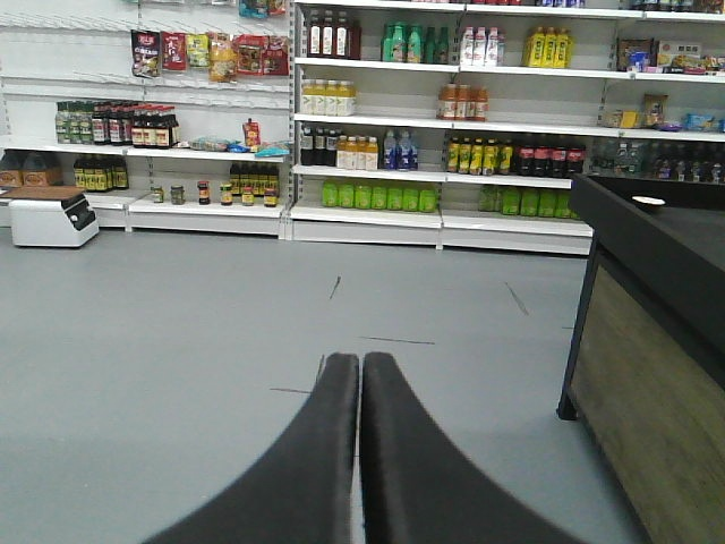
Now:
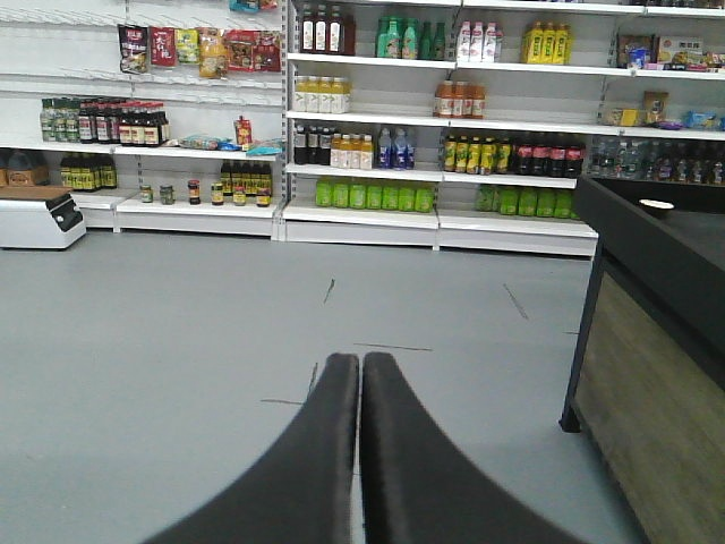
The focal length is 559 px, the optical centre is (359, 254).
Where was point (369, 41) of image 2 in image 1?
[375, 45]
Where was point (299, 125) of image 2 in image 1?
[306, 127]
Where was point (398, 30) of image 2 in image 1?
[403, 34]
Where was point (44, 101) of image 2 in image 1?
[59, 104]
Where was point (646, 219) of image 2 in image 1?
[637, 214]
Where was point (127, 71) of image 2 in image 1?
[139, 75]
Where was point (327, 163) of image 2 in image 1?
[334, 164]
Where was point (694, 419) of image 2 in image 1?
[679, 399]
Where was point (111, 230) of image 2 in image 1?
[123, 229]
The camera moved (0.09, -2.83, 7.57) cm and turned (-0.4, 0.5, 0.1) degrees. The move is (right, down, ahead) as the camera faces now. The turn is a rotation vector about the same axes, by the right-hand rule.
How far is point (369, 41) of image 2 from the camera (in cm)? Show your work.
In image 1: (375, 45)
Lens distortion: small
With the camera's turn undone = (375, 45) rotated by (0.4, -0.5, -0.1) degrees = (370, 41)
Parallax in x = 370 - 369 = 1 px, too small to triangulate
Depth by eye ≈ 318.7 cm
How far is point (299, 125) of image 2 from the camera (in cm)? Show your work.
In image 1: (306, 127)
Lens distortion: small
With the camera's turn undone = (306, 127) rotated by (0.4, -0.5, -0.1) degrees = (301, 123)
Parallax in x = 301 - 299 = 2 px, too small to triangulate
Depth by eye ≈ 326.5 cm
